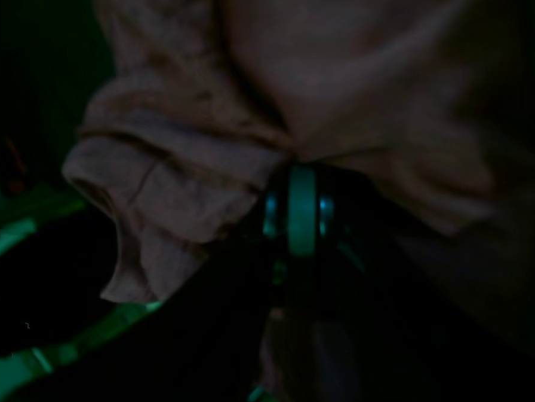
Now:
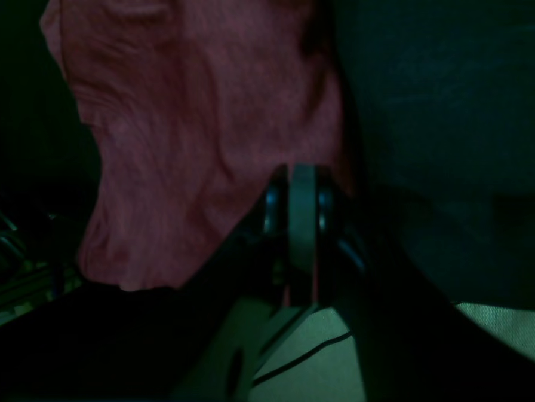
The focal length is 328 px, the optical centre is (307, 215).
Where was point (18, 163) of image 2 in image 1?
[31, 88]
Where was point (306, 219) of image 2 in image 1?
moved
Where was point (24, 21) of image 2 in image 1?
out of view
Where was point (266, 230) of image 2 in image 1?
on the gripper
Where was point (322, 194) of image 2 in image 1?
on the gripper
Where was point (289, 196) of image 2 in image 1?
on the gripper
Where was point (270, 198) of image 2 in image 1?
on the gripper
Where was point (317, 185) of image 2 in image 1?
on the gripper
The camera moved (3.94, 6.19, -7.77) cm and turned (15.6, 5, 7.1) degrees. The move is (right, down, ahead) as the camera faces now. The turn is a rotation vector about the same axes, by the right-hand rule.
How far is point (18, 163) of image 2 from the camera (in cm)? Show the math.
Match in image 1: (31, 88)
Lens distortion: small
Corrected for the turn = (31, 88) rotated by (-15.6, -5, -7.1) degrees = (-14, 214)
Disparity in y = 214 - 163 = 51 px
Pixels from centre = 214 - 215 = -1 px
Depth = (focal length * move down - pixels from centre * move ahead) / disparity = (328 * 6.19 - (-1) * (-7.77)) / 51 = (2030.32 - 7.77) / 51 = 2022.55 / 51 = 39.7 cm
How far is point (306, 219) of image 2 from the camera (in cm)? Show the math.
Match in image 1: it moved, so can't triangulate
Estimated depth ~ 8.7 cm
